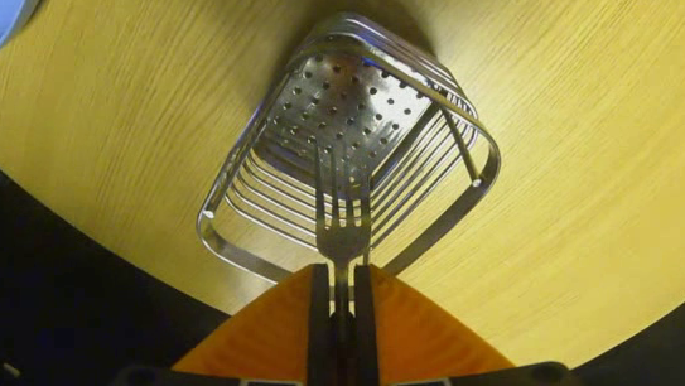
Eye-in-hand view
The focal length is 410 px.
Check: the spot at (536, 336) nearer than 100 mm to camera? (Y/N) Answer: N
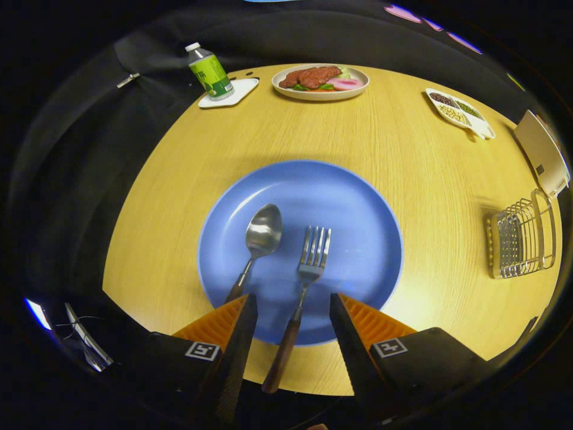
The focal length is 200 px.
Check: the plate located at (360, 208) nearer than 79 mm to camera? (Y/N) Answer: N
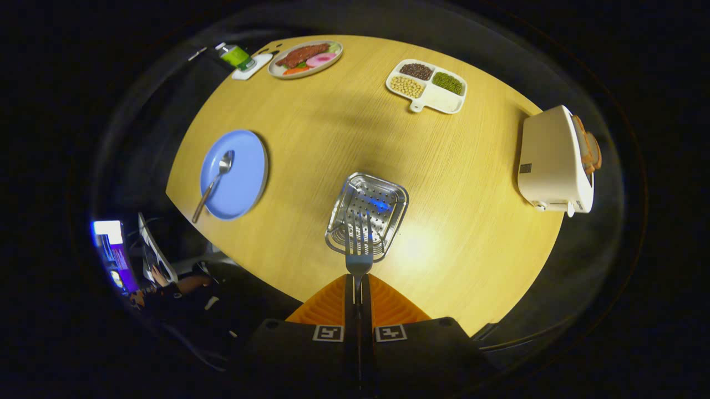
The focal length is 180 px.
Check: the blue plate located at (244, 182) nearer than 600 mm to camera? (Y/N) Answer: Y
